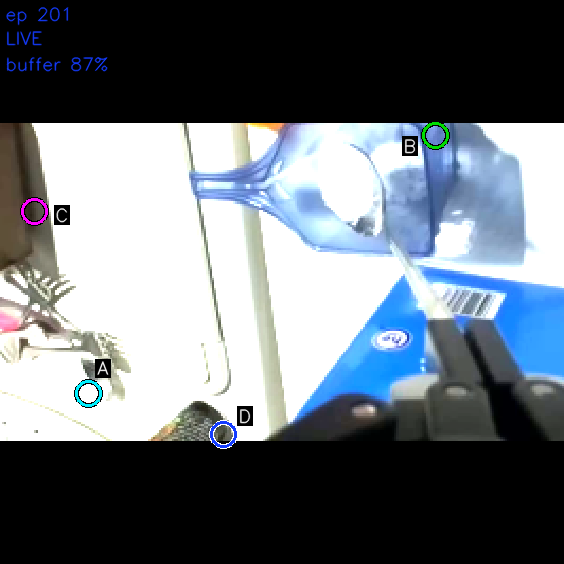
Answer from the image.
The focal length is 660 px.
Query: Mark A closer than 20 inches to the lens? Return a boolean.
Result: false
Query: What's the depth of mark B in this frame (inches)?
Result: Roughly 11.5 inches from the viewpoint.
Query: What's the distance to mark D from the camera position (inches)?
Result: Approximately 21.5 inches.
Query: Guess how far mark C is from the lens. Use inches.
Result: Estimated at 21.1 inches.
